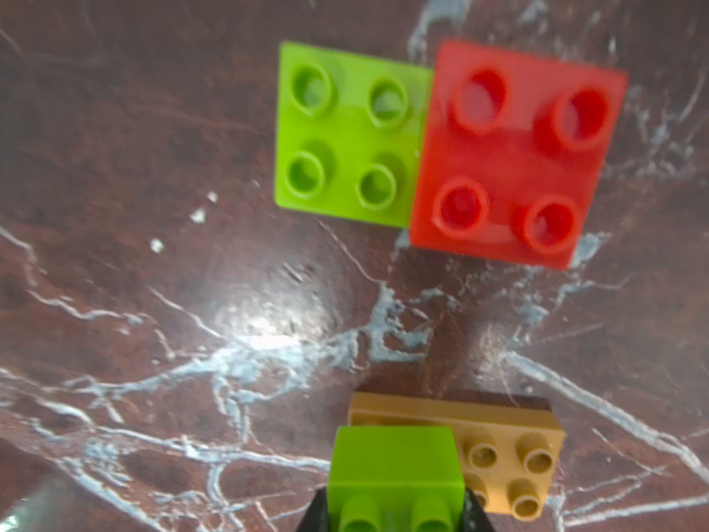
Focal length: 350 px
### Of the two upright gridlines in a rule-of-thirds overlay, which one, left or right, is closer to the tan oblong brick @ (x=512, y=459)?
right

### With x growing to the right, is centre_x minus the tan oblong brick @ (x=512, y=459)'s x greater than zero?
no

### Splitting the image down the middle, would the left piece hold less or more of the red square brick @ (x=517, y=151) than the right piece?
less

### After a horizontal mirror of the image, is the red square brick @ (x=517, y=151) found to the right or left of the lime-green square studded brick @ (x=396, y=468)?
left

